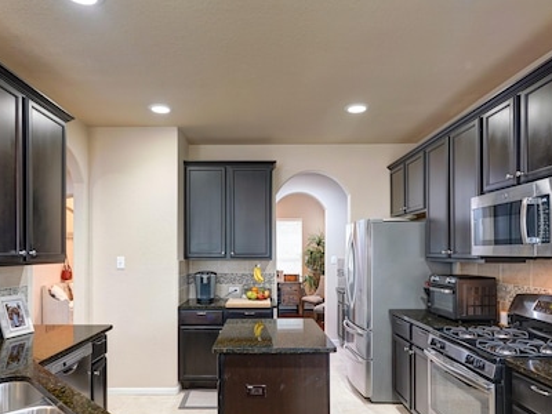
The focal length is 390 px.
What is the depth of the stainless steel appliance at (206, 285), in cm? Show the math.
Edge pixels: (205, 271), (205, 304)
Actual size ≈ 35.4 cm
Apparent size = 304 - 271 = 33 px
Depth = focal length × actual size / apparent size = 390 × 35.4 / 33 = 418.4 cm
